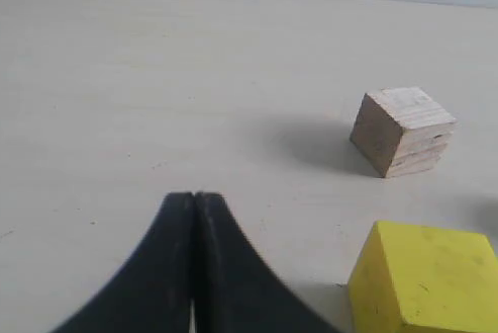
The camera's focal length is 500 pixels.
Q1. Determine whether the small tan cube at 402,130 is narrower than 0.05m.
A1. No.

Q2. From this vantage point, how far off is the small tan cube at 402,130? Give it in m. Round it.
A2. Roughly 0.36m.

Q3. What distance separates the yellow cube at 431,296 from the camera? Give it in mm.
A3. 238mm from the camera.

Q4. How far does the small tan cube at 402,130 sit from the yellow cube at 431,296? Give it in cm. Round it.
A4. I'd say 15cm.

